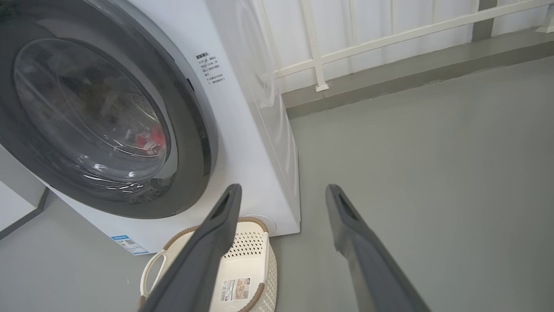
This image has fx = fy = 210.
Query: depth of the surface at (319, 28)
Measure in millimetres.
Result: Roughly 1088mm.
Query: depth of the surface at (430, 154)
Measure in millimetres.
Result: Roughly 687mm.
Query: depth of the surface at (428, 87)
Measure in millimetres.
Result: Roughly 1006mm.
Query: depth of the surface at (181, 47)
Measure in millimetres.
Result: Roughly 321mm.
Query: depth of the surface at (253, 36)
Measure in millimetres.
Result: Roughly 526mm.
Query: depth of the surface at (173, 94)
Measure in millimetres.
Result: Roughly 324mm.
